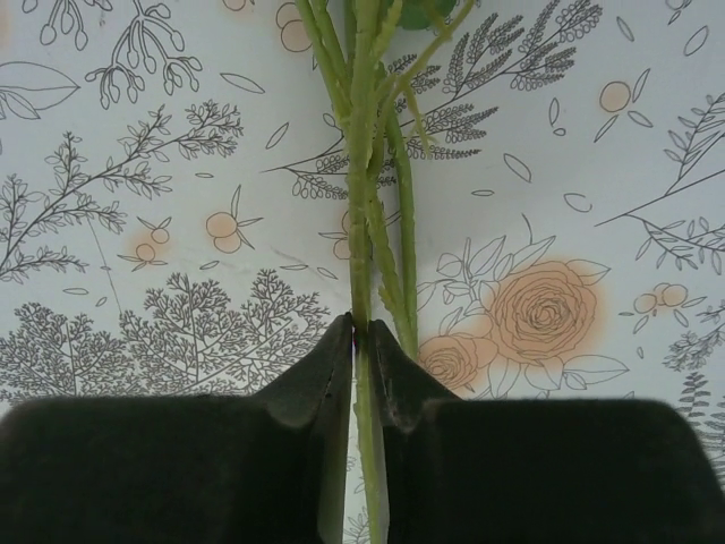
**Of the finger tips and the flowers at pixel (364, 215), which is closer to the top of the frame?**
the flowers at pixel (364, 215)

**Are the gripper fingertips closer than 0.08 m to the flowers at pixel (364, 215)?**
yes

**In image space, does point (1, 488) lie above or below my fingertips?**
below

